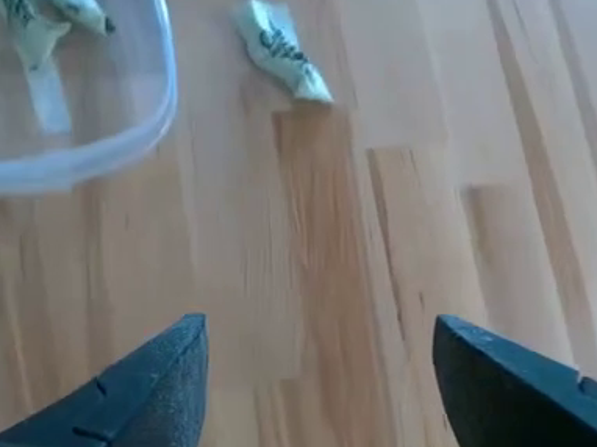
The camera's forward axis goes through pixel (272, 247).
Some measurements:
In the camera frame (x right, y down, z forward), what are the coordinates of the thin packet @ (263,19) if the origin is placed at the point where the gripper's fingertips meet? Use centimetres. (-1.8, -12.4, 12.5)
